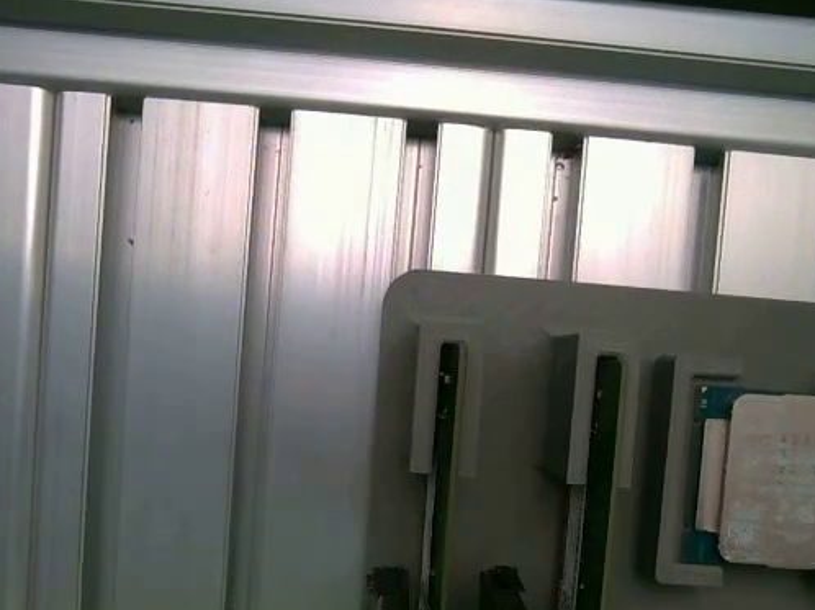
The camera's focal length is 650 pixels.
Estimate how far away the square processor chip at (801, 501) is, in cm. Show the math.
Real size ≈ 4.4 cm
Edge pixels: (796, 568), (811, 395)
Size in pixels = √((811 − 796)² + (568 − 395)²) = 174 px
Depth = focal length × real size / size in pixels = 650 × 4.4 / 174 = 16.4 cm
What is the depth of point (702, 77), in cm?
17.7
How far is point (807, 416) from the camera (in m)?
0.158
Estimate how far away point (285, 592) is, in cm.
17.6
